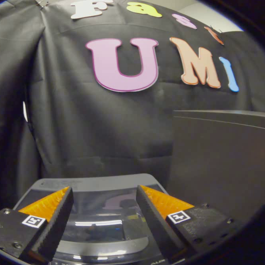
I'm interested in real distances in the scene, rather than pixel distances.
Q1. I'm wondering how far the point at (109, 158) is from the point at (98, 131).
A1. 10.1cm

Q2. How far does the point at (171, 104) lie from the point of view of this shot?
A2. 40.9cm

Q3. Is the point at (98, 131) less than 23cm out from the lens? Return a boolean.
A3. false

